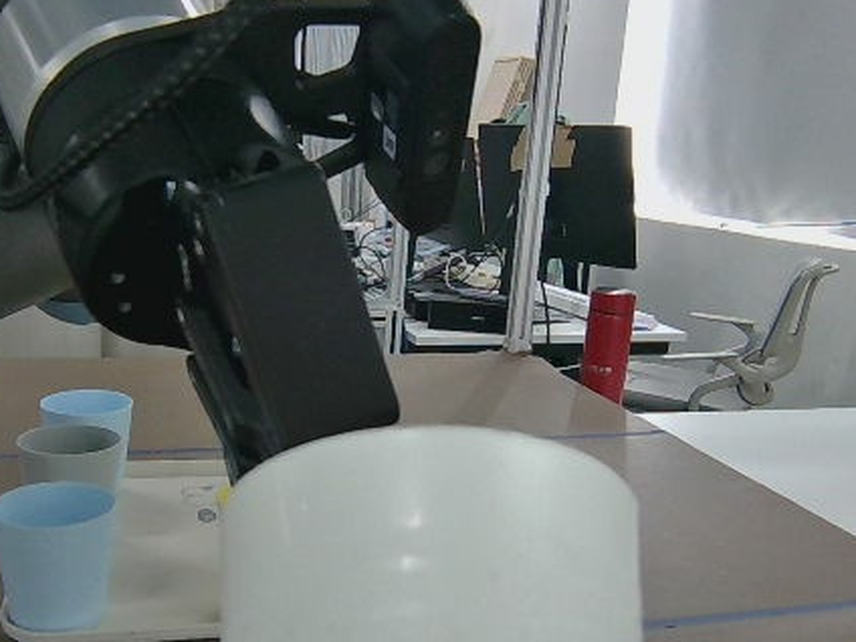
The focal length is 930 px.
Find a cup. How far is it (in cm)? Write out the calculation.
Position in the image: (37, 566)
Endpoints: (52, 483), (52, 630)
Span in pixels = 630 - 483 = 147 px
Physical span ~ 9.6 cm
Depth = focal length * physical span / span in pixels = 930 * 9.6 / 147 = 60.7 cm
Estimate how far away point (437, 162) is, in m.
0.331
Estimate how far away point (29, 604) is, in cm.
57.5
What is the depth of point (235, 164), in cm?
27.2
